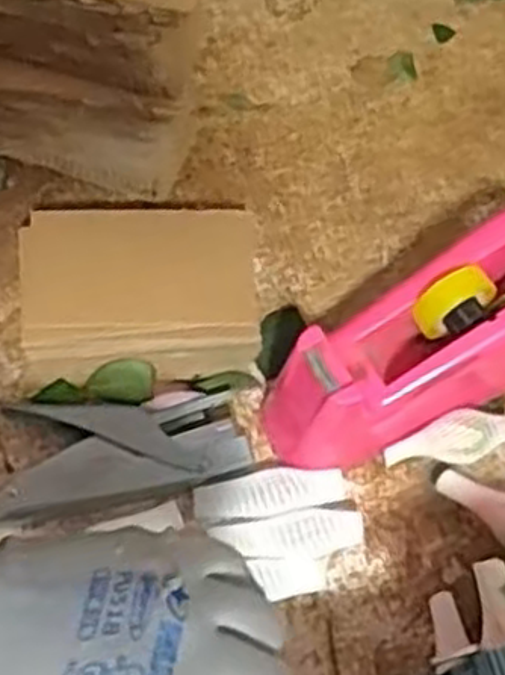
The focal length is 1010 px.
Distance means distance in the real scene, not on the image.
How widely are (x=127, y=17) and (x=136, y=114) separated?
0.084 metres

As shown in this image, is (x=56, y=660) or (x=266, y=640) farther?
(x=266, y=640)

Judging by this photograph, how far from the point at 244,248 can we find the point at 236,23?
0.250 m

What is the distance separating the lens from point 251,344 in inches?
24.23

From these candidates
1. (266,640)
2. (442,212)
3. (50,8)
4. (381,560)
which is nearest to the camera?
(266,640)

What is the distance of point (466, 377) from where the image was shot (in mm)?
585

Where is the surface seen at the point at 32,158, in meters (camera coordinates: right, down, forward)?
(-0.151, -0.123, 0.681)

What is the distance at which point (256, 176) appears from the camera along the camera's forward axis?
70.2 centimetres

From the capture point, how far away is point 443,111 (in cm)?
72.8

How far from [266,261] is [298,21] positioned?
211 mm

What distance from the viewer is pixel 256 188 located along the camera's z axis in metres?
0.700

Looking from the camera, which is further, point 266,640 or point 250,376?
point 250,376

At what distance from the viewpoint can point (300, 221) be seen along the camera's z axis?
690 millimetres

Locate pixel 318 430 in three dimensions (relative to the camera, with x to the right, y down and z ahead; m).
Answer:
(0.037, 0.052, 0.579)

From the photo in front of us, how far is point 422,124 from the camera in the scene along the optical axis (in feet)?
2.365

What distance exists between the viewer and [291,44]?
0.751 m

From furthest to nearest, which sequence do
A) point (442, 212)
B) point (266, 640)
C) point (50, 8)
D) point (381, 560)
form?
point (442, 212) > point (381, 560) > point (50, 8) > point (266, 640)

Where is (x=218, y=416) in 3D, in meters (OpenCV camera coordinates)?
(-0.020, 0.047, 0.612)

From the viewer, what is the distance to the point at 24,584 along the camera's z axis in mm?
328

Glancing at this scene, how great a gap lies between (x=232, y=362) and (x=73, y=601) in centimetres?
31.9

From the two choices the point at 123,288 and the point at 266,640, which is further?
the point at 123,288

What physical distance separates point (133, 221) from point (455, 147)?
0.252 metres

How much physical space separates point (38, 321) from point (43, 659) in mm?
316
